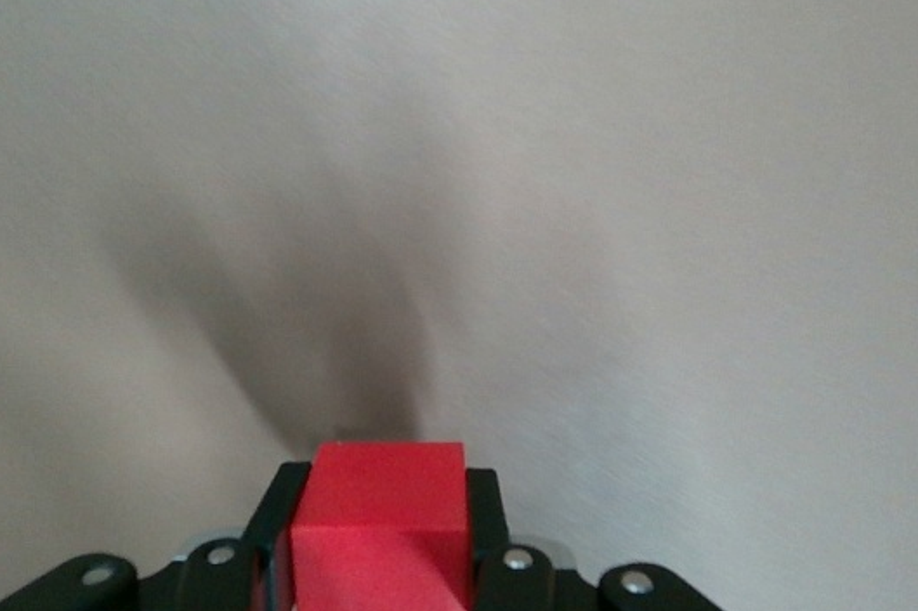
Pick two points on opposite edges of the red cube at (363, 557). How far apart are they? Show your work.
Real size ≈ 3.4 cm
Opposite edges: (294, 557), (469, 557)
Size in the image = 469 - 294 = 175 px
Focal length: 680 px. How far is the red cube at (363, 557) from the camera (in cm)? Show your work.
Depth = focal length * real size / size in the image = 680 * 3.4 / 175 = 13.2 cm
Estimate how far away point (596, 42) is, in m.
0.170
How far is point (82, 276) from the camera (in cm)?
18.1
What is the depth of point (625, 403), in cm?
19.3
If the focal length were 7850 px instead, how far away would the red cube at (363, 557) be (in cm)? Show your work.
Depth = focal length * real size / size in the image = 7850 * 3.4 / 175 = 152.5 cm
